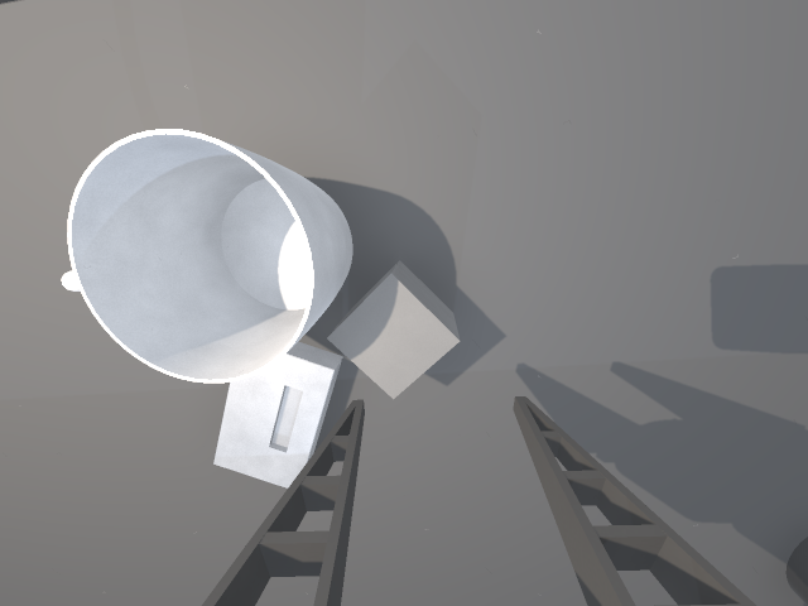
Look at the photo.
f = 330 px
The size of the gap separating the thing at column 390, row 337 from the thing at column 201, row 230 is 1 centimeter.
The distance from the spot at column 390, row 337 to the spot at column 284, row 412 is 11 centimeters.
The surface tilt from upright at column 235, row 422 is 90 degrees.
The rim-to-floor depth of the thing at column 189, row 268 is 9 centimeters.
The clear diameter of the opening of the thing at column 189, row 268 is 9 centimeters.
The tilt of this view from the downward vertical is 16 degrees.
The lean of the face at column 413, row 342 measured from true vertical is 90 degrees.
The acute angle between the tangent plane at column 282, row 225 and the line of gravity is 90 degrees.
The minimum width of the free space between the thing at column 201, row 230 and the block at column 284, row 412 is 2 centimeters.
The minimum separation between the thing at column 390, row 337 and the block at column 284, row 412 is 3 centimeters.
